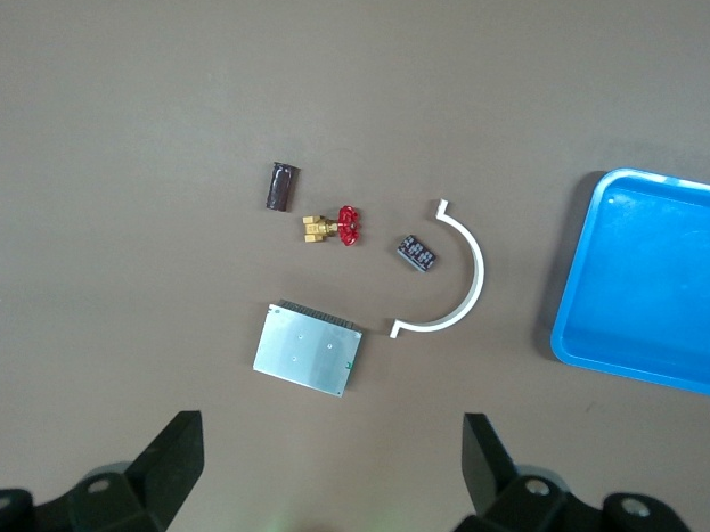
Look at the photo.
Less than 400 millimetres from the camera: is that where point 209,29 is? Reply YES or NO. NO.
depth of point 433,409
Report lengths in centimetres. About 64.1 centimetres.
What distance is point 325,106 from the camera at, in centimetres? About 58.6 centimetres.
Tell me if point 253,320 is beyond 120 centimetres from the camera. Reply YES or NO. NO.
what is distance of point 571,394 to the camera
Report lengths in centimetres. About 62.3 centimetres.
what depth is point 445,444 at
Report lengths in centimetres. About 64.9 centimetres.
